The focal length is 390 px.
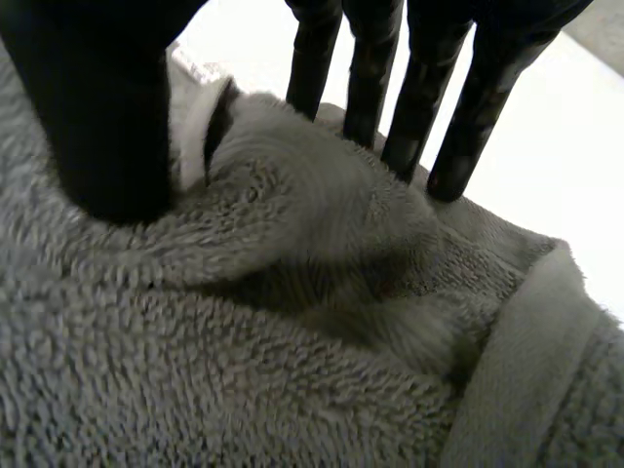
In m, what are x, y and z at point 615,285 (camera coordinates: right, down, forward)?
(0.199, 0.035, 0.246)

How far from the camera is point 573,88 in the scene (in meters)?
0.45

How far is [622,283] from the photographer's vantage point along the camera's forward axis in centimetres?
24.8

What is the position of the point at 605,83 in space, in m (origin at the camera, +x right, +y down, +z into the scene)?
(0.388, -0.193, 0.496)

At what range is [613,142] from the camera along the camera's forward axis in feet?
1.24

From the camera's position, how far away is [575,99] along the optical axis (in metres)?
0.43

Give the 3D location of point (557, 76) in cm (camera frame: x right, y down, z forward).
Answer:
(30.2, -18.7, 46.1)

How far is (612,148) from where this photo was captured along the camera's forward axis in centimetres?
36.9

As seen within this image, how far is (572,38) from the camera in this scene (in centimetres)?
58.3

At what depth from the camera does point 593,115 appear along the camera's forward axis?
1.351ft

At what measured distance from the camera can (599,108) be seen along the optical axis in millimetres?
430

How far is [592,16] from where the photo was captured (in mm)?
557
